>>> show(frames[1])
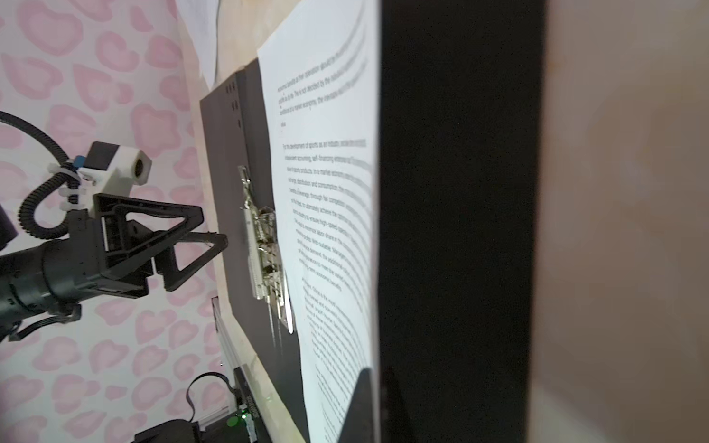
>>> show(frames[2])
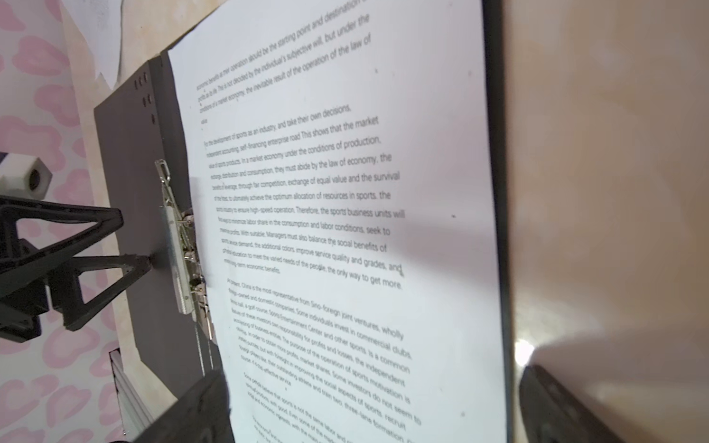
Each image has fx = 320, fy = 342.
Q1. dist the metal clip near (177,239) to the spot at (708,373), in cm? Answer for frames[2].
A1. 25.6 cm

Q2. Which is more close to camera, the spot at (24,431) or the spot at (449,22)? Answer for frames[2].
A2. The spot at (449,22)

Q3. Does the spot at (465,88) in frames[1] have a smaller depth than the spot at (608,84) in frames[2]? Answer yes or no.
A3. No

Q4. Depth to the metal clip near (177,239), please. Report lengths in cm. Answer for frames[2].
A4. 22.7 cm

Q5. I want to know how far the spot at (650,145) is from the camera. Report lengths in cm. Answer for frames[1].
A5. 5.9 cm

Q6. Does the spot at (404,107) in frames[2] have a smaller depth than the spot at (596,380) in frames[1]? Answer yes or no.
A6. No

